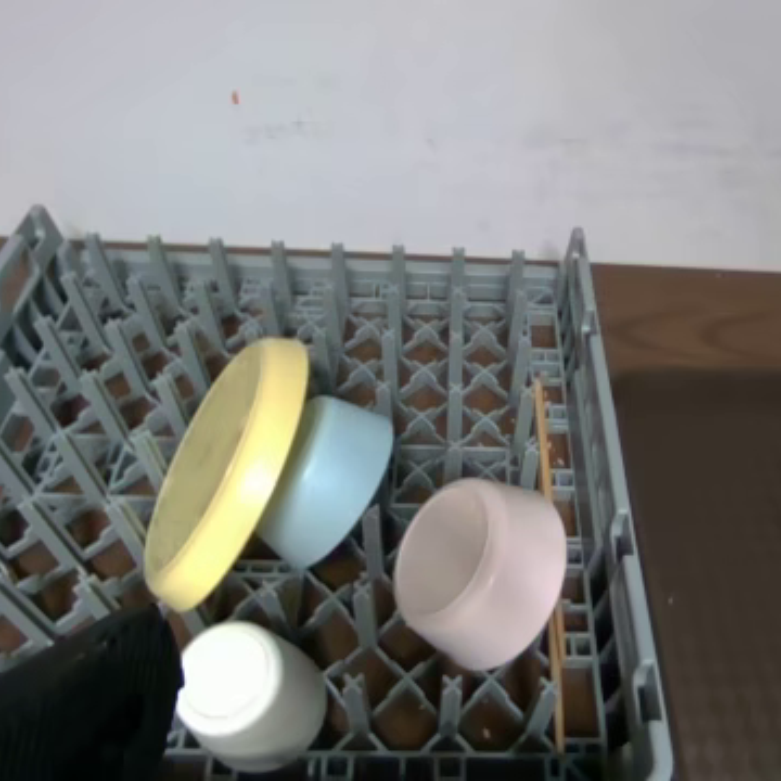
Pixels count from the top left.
| hand lateral shift for the yellow plate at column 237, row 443 | 5.2 inches left |
| axial distance tip to the yellow plate | 10.5 inches |
